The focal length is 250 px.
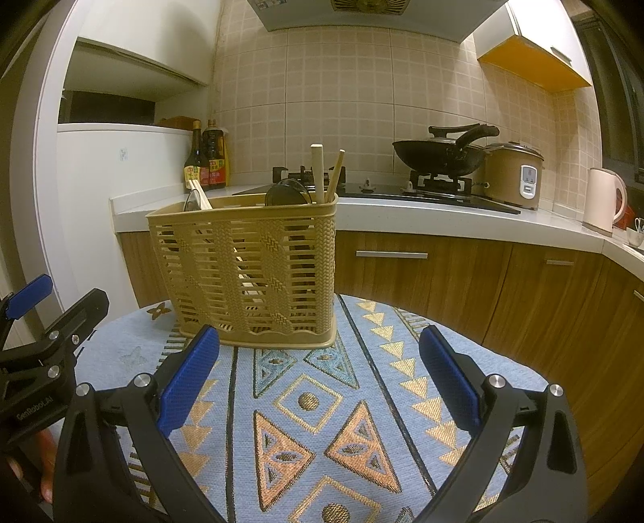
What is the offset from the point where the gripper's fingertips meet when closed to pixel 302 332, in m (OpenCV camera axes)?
(-0.020, 0.034, 0.114)

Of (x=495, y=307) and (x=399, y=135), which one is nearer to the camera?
(x=495, y=307)

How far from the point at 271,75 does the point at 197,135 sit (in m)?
0.43

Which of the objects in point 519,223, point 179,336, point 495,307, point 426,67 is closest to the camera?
point 179,336

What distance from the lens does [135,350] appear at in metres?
0.23

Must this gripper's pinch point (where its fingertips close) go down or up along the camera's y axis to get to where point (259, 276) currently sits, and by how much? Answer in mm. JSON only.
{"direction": "up", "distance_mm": 24}

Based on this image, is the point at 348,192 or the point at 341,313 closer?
the point at 341,313

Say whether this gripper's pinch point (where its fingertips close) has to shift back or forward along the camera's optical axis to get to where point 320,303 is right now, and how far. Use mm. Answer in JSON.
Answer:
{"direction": "forward", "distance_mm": 101}

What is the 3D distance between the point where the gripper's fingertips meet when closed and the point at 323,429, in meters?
0.10

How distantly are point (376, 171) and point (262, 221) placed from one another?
890 mm

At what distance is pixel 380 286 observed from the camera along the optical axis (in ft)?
1.67

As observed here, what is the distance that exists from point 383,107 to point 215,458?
1.13m

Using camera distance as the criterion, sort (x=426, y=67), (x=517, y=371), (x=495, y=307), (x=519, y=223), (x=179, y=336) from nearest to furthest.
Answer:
1. (x=517, y=371)
2. (x=179, y=336)
3. (x=519, y=223)
4. (x=495, y=307)
5. (x=426, y=67)

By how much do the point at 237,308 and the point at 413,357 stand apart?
18.5cm

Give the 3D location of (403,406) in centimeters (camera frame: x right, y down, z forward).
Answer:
(7.0, 12.2, 17.6)

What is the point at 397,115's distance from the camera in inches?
34.14

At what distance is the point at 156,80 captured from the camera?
2.035 feet

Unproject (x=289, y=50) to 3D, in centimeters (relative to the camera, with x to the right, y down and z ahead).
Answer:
(-14.0, -92.8, 78.2)

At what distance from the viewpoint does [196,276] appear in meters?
0.22

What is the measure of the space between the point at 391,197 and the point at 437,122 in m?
0.67

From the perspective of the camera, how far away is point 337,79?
2.718ft

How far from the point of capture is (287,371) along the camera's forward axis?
220mm

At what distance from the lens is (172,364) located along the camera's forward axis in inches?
2.82

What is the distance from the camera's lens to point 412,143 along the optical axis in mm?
619

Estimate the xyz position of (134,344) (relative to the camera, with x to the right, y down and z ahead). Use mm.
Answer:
(-234, 103, 232)

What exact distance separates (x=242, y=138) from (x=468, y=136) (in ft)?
2.92

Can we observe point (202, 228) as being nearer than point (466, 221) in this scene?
Yes
